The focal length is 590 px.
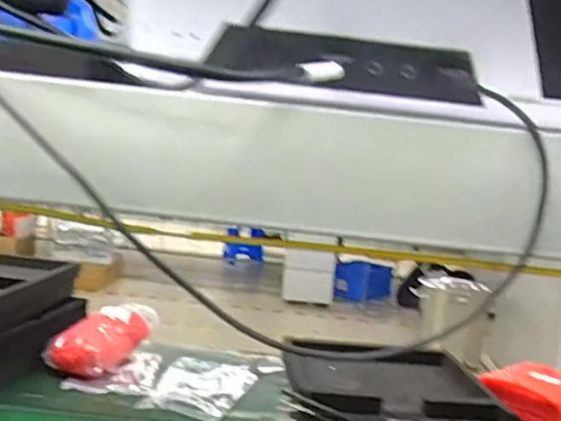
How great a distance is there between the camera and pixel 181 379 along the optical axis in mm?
1038

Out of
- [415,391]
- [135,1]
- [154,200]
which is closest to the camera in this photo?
[154,200]

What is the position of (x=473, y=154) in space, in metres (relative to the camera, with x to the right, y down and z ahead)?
(0.077, -0.022, 0.235)

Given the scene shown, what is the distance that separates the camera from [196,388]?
1.02 m

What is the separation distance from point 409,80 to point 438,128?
0.08 m

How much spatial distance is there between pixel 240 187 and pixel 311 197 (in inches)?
1.14

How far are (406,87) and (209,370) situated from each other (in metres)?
0.91

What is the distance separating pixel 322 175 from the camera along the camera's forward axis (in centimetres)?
24.1

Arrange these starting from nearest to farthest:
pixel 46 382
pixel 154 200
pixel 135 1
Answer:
pixel 154 200
pixel 135 1
pixel 46 382

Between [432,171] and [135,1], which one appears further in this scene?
[135,1]

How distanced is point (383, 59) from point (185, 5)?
10.5 cm

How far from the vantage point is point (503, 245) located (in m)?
0.24

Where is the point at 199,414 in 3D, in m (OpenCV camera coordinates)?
(-0.129, 0.324, 0.939)

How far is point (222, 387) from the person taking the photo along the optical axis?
1.05 m

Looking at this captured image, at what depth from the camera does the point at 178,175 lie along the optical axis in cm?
23.4

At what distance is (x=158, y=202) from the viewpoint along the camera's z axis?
234 millimetres

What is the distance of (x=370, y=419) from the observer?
0.79 metres

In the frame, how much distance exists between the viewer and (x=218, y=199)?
0.24 metres

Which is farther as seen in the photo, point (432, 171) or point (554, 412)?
point (554, 412)

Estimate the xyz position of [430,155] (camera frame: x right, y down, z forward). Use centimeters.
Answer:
(6.0, -2.2, 23.9)

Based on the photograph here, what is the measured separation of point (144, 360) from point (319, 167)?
1008 millimetres

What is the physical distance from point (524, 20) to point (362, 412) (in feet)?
2.07

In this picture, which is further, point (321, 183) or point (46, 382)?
point (46, 382)
